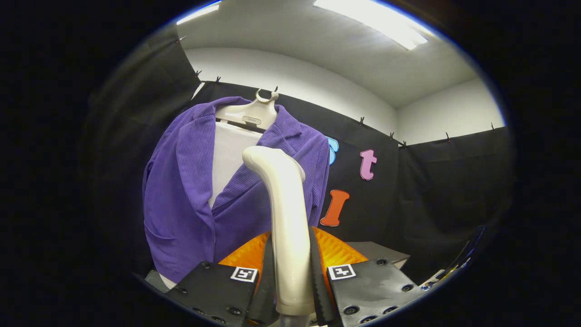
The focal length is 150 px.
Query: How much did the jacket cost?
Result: Can't tell from the photo.
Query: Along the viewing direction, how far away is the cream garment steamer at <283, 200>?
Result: Approximately 12.1cm.
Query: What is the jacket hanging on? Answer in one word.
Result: Hanger
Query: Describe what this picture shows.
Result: A gripper holds a cream-coloured curved tool in front of a purple jacket on a hanger, with colourful letters on a black backdrop behind.
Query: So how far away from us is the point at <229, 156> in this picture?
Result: About 28.4cm from the camera.
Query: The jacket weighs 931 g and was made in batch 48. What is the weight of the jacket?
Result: The jacket weighs 931 g.
